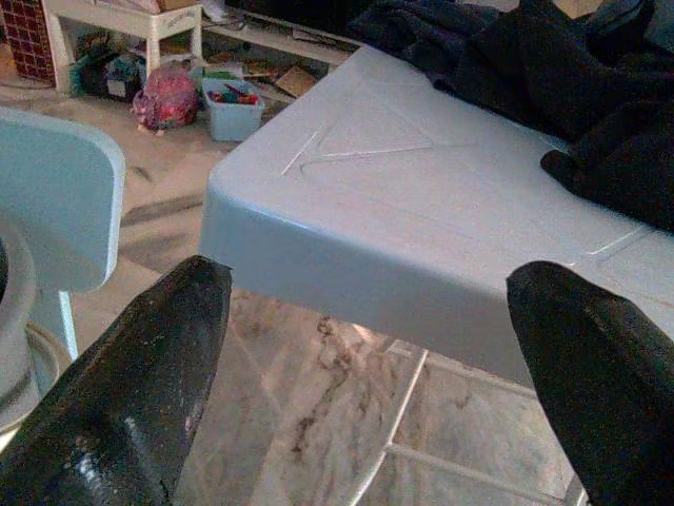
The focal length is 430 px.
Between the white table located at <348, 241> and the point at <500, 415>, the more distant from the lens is the point at <500, 415>.
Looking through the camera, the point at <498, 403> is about 105.7 centimetres away.
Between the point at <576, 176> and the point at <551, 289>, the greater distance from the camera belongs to the point at <576, 176>.
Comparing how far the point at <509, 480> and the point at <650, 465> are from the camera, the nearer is the point at <650, 465>.
